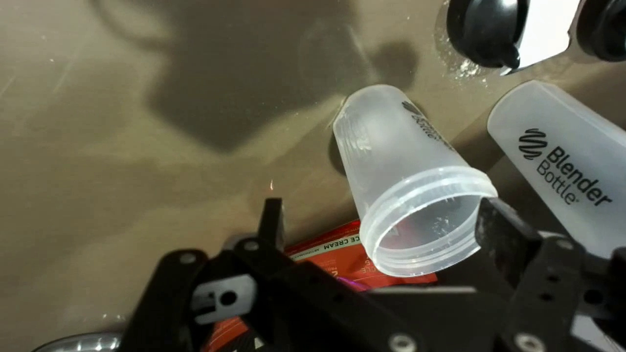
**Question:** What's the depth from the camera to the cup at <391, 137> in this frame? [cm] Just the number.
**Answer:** 24.6

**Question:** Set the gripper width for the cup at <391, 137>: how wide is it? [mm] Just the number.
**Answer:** 77

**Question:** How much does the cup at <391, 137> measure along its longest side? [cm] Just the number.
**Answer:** 14.7

